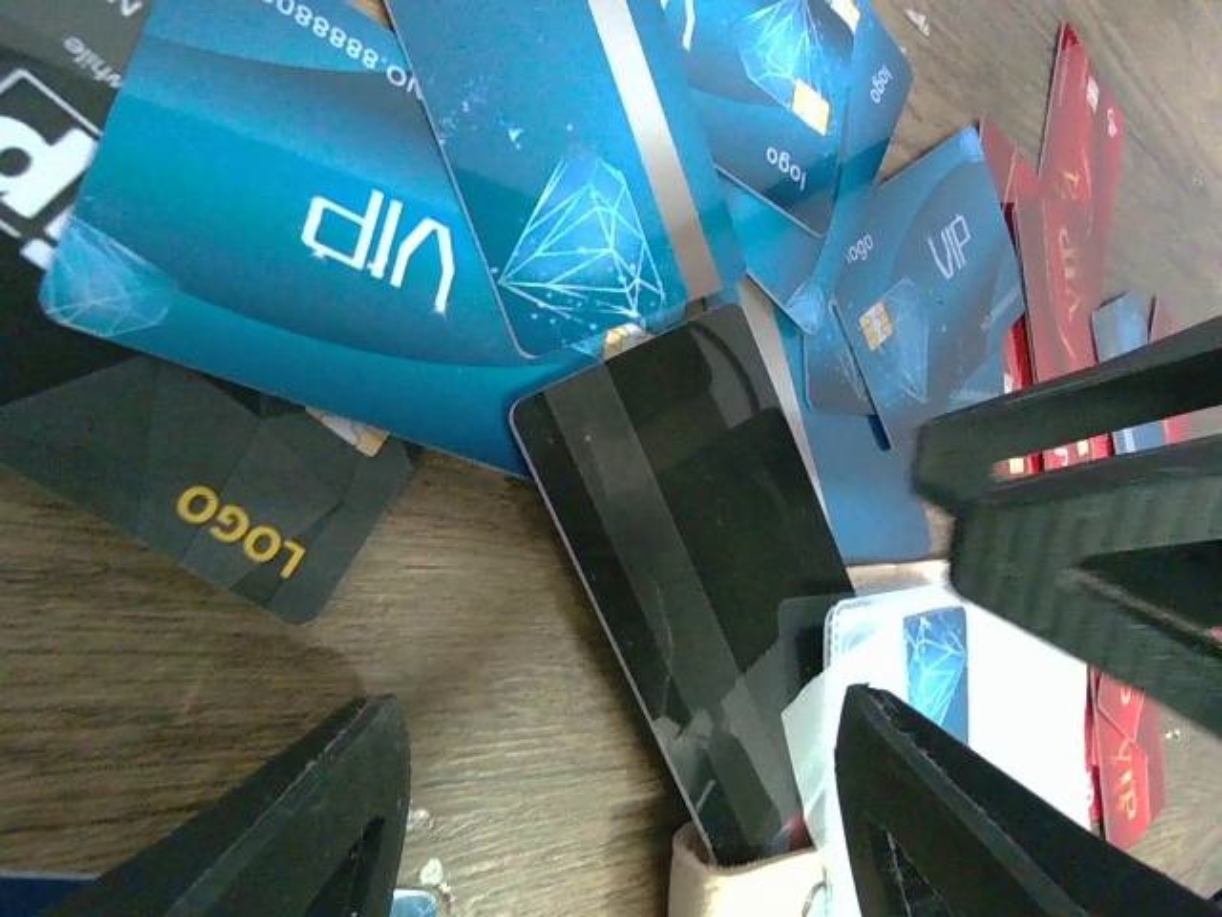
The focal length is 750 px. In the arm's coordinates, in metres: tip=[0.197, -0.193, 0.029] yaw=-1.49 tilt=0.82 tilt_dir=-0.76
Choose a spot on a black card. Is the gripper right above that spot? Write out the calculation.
Black card: pixel (688, 574)
Where the gripper would land: (530, 706)
Gap right in the image ≈ 0.026 m
Gap up in the image ≈ 0.019 m
Image right, in the arm's axes = (cos(yaw), sin(yaw)) = (cos(-1.49), sin(-1.49)) = (0.081, -0.997)
Image up, in the arm's axes = (-sin(yaw), cos(yaw)) = (0.997, 0.081)
Move = gap right * image right + gap up * image up = 0.026 * (0.081, -0.997) + 0.019 * (0.997, 0.081) = (0.021, -0.024) m
Target = tip + move = (0.197, -0.193) + (0.021, -0.024) = (0.218, -0.217) m
Distance to move = sqrt(0.021^2 + (-0.024)^2) = 0.032 m
Lined up (within 0.02 m)? 0.032 >= 0.02, so no
